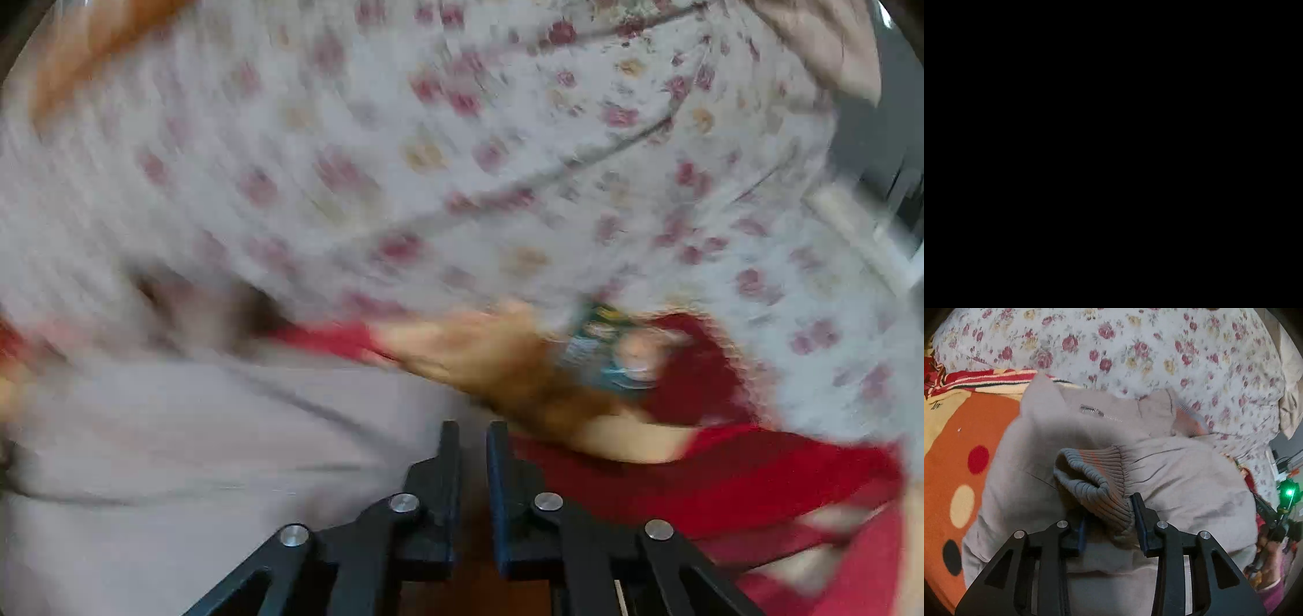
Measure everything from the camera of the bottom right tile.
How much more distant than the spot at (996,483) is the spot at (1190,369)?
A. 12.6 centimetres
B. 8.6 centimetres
A. 12.6 centimetres
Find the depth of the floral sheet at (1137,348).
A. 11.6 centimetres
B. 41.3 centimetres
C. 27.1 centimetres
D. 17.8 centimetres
D. 17.8 centimetres
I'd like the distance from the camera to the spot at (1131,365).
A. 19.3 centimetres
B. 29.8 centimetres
A. 19.3 centimetres
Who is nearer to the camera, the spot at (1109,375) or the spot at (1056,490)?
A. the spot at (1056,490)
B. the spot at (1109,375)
A. the spot at (1056,490)
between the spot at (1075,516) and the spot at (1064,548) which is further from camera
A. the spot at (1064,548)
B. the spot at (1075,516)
B. the spot at (1075,516)
